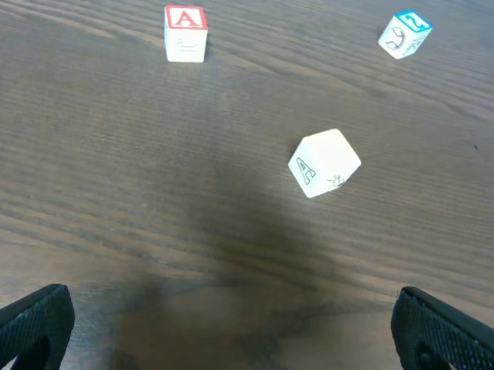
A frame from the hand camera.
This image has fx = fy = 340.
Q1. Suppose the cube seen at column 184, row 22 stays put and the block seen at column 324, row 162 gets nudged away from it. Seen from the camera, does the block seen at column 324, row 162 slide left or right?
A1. right

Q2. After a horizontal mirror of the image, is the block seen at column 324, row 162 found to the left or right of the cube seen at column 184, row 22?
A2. left

